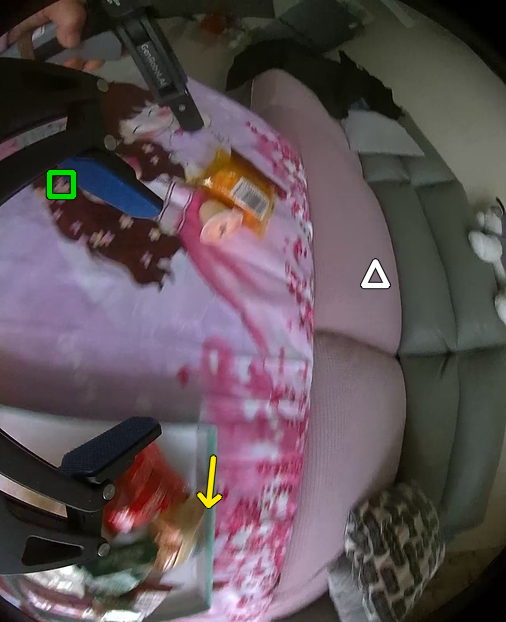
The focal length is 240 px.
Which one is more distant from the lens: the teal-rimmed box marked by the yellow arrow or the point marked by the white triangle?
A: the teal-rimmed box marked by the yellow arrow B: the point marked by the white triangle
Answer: B: the point marked by the white triangle
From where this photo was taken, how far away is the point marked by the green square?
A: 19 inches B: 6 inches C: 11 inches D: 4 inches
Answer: B: 6 inches
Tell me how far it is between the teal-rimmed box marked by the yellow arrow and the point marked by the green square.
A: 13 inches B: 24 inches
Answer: A: 13 inches
